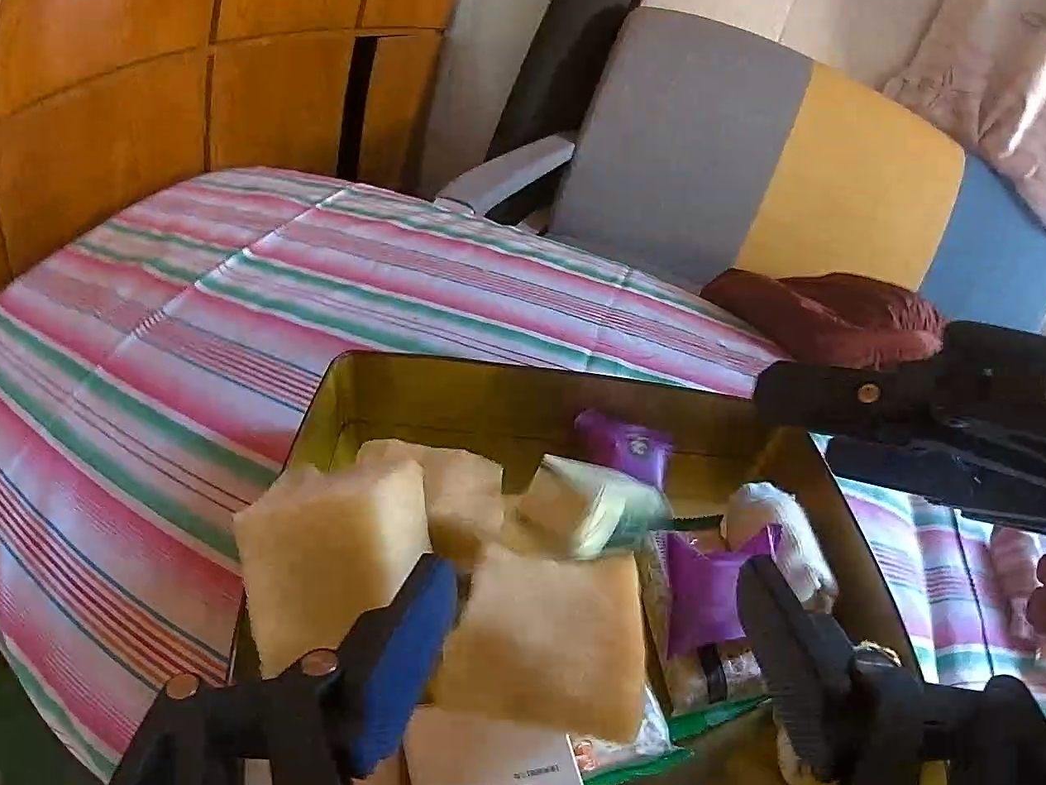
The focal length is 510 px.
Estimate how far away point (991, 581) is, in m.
0.32
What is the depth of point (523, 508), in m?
0.19
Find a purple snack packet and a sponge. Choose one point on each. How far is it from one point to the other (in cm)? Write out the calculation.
Purple snack packet: at (631, 448), depth ≈ 27.0 cm
Sponge: at (327, 546), depth ≈ 13.3 cm
Gap in the image plane ≈ 10.1 cm
Depth gap = 27.0 - 13.3 = 13.7 cm
Straight-line distance = √(gap in the image plane² + depth gap²) = √(10.1² + 13.7²) = 17.0 cm
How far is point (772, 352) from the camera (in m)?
0.46
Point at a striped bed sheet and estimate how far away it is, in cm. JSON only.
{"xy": [213, 299], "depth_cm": 30.1}
